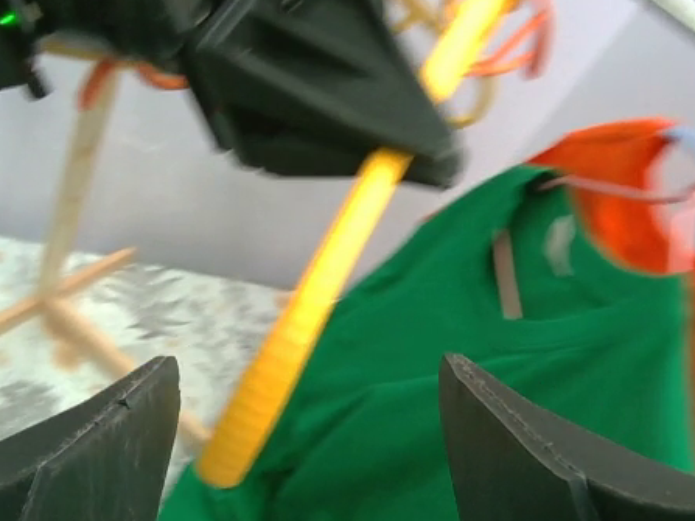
Estimate the distance between the camera and the spot at (45, 136). [cm]
66.9
From the camera, how far is the spot at (554, 184), in cm?
45.4
What distance is the spot at (649, 50) from the camera at, in cm?
70.6
In this picture, how far from the camera is the spot at (187, 128), in cm?
70.7
Between the spot at (25, 286) and the spot at (187, 128), how far is it, in cm?
25.7
The spot at (554, 184) is how far from the spot at (649, 50), in cm?
36.0
